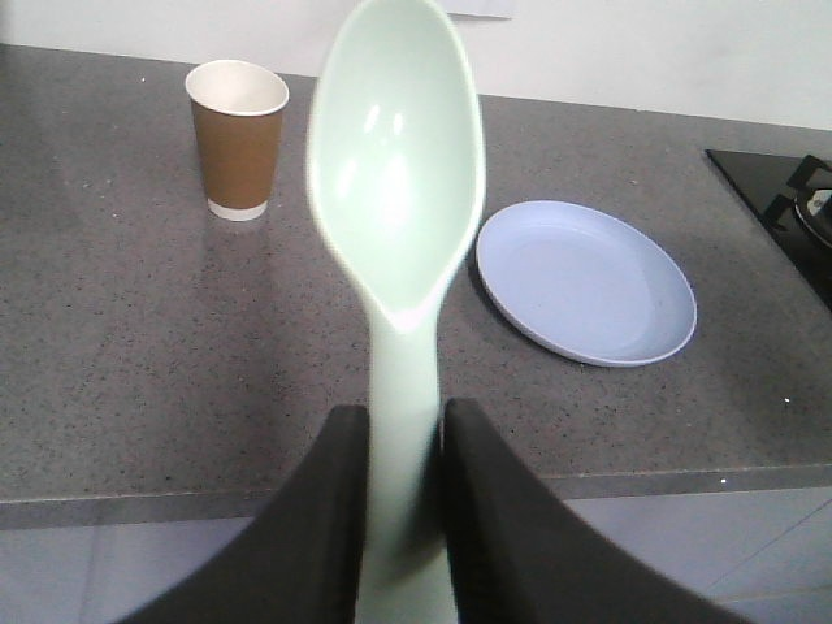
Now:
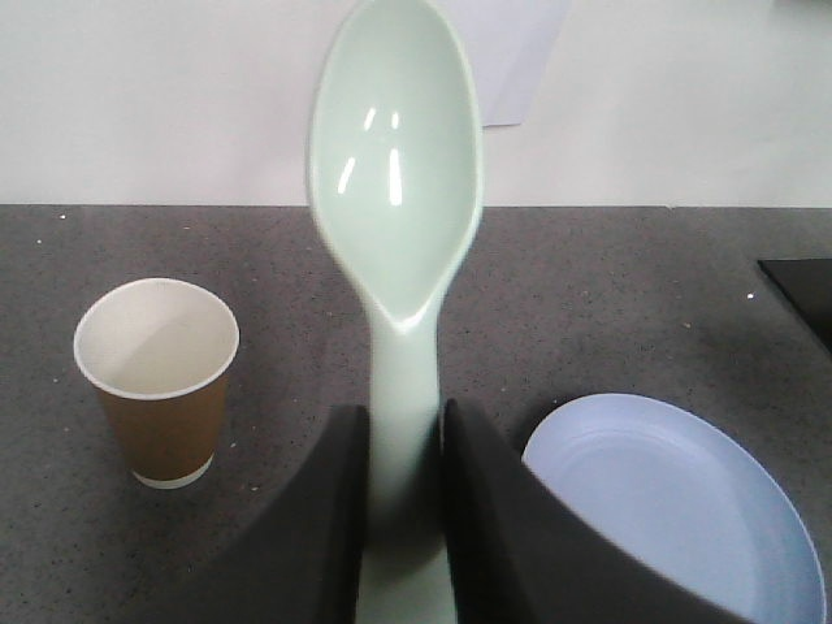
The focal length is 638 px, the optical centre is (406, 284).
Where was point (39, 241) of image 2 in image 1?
[143, 79]
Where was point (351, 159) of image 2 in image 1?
moved
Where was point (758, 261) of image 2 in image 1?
[706, 151]
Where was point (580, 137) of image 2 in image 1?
[561, 37]
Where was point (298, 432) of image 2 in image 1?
hidden
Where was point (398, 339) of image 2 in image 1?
moved
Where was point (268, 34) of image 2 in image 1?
out of view
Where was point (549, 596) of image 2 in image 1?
on the gripper
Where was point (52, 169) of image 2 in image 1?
[155, 29]
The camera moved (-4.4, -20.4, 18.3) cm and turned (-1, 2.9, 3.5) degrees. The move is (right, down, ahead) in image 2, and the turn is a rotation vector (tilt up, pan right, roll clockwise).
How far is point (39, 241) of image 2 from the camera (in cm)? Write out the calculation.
Match in image 1: (143, 79)
Lens distortion: small
With the camera's turn undone = (143, 79) rotated by (1, -2.9, -3.5) degrees = (90, 80)
Shift in y = 80 − 241 = -161 px
Pixels from centre = 80 − 284 = -204 px
Depth = (focal length × move down − pixels from centre × move ahead) ÷ shift = (638 × (-20.4) − (-204) × 18.3) ÷ (-161) = (-13015.2 − (-3733.2)) ÷ (-161) = -9282 ÷ (-161) = 57.7 cm
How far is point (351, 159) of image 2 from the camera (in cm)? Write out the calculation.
Match in image 1: it moved, so can't triangulate
Depth ≈ 13.5 cm
